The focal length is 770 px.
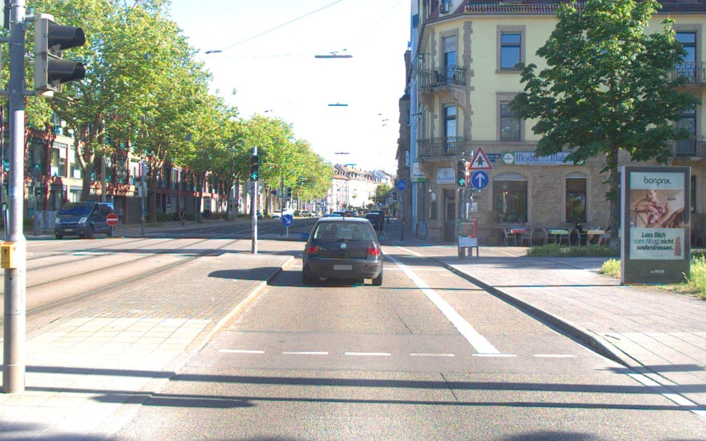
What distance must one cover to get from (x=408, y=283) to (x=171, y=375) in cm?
1030

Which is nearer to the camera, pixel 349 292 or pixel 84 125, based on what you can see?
pixel 349 292

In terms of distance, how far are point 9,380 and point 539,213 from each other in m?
35.6

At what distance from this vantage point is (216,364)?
313 inches

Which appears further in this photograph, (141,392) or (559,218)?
(559,218)

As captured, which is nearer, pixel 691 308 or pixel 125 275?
pixel 691 308

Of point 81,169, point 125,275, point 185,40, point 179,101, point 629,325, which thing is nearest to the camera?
point 629,325

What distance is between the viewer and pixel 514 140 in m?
39.9

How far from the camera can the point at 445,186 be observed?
41.1 metres

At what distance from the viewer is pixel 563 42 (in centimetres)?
2711

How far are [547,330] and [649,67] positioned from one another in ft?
58.8

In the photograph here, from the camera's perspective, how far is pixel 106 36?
49.6 meters

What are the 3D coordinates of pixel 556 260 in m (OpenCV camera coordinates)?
(6.20, 1.16, 23.19)

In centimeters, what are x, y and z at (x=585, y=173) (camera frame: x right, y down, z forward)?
(1204, -232, 3949)

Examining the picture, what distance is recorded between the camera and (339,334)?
9.97 meters

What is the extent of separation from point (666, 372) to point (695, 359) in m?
0.71

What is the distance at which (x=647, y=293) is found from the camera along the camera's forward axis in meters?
14.2

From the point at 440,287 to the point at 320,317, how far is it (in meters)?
5.47

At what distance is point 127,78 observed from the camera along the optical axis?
169 feet

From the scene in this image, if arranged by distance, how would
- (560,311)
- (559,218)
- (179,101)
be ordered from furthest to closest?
(179,101), (559,218), (560,311)

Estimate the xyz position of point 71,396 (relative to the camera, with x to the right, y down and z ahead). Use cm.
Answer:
(-232, 138, 641)

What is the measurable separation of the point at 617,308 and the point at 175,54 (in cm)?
4397

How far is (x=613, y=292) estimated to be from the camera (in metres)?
14.4
